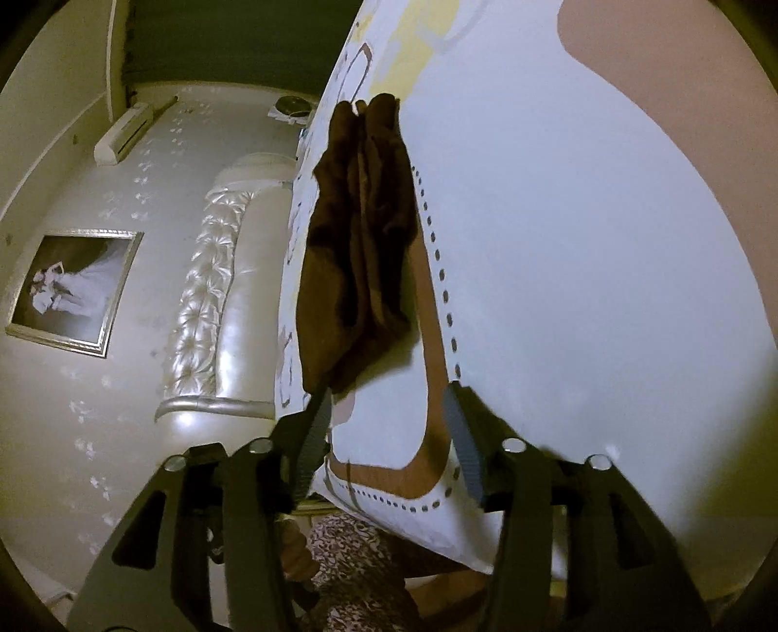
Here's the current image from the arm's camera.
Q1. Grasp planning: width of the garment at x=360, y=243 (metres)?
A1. 0.062 m

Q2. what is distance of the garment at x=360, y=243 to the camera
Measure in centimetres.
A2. 17.0 cm

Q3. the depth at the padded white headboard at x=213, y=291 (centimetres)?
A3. 121.0 cm

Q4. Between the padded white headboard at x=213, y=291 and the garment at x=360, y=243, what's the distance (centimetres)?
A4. 130.9 cm

